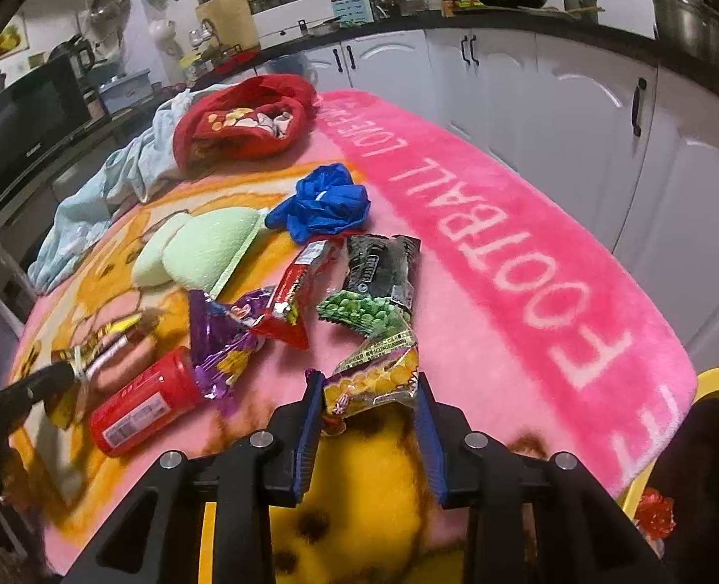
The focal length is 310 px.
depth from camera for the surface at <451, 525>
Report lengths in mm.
91 mm.

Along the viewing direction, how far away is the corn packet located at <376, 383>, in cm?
10.7 cm.

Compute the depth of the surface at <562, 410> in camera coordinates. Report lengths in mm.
108 mm.

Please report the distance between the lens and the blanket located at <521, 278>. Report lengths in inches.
6.4 in.

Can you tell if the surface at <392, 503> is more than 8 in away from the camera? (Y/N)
N.

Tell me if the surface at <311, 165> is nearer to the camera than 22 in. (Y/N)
Y.

